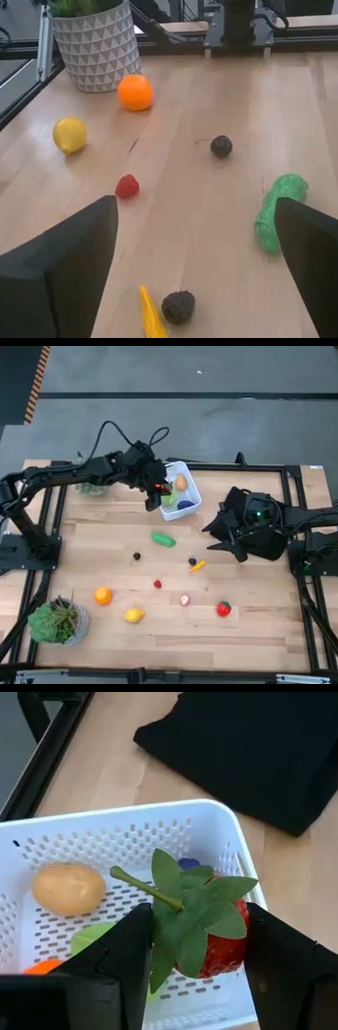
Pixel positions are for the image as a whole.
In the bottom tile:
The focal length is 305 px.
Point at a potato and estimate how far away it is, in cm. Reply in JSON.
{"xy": [67, 887], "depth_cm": 23.8}
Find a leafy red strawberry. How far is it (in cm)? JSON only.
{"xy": [219, 938], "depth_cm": 8.6}
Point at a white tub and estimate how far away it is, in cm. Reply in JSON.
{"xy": [7, 846], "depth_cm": 22.5}
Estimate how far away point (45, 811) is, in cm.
31.8
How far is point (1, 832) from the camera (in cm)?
21.3
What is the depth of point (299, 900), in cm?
28.2
